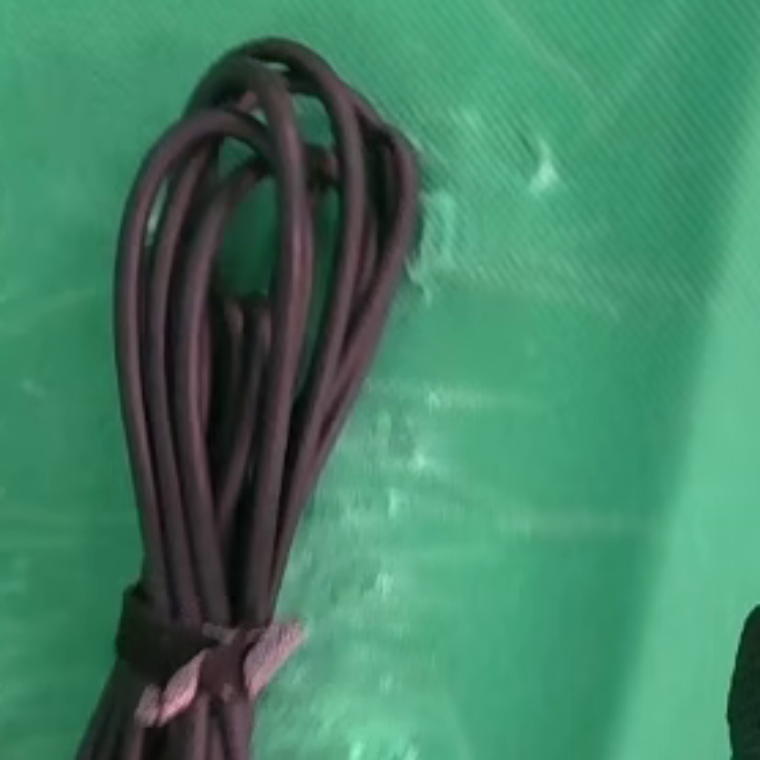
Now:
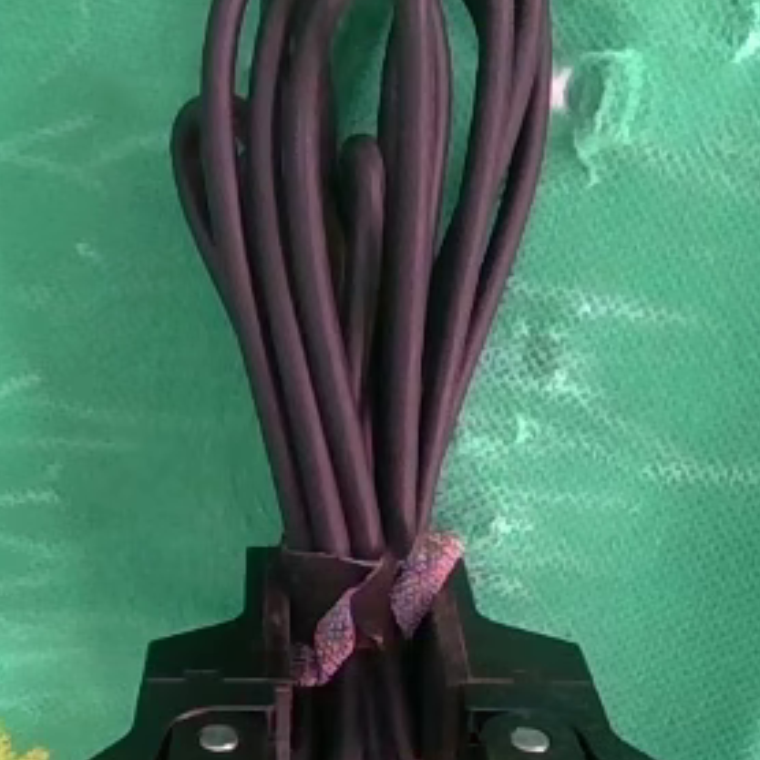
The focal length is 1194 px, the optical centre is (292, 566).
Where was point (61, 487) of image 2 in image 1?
[28, 577]
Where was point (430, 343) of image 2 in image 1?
[290, 448]
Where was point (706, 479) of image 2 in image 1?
[550, 529]
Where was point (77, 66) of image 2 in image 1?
[10, 247]
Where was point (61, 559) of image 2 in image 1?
[35, 632]
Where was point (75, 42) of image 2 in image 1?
[6, 228]
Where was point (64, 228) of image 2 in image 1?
[11, 372]
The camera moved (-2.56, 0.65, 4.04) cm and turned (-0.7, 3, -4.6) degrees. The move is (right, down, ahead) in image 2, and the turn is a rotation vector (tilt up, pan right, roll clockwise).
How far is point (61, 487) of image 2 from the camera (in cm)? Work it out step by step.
Same point in image 1: (28, 577)
Lens distortion: small
Corrected for the turn = (28, 577) rotated by (0.7, -3, 4.6) degrees = (-38, 538)
Disparity in x = -38 − 61 = -99 px
Pixels from centre = -38 − 292 = -330 px
Depth = (focal length × move right − pixels from centre × move ahead) ÷ disparity = (1194 × (-2.56) − (-330) × 4.04) ÷ (-99) = (-3056.64 − (-1333.2)) ÷ (-99) = -1723.44 ÷ (-99) = 17.4 cm
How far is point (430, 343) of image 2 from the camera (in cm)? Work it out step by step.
Same point in image 1: (290, 448)
Lens distortion: small
Corrected for the turn = (290, 448) rotated by (0.7, -3, 4.6) degrees = (238, 431)
Disparity in x = 238 − 430 = -192 px
Pixels from centre = 238 − 292 = -54 px
Depth = (focal length × move right − pixels from centre × move ahead) ÷ disparity = (1194 × (-2.56) − (-54) × 4.04) ÷ (-192) = (-3056.64 − (-218.16)) ÷ (-192) = -2838.48 ÷ (-192) = 14.8 cm
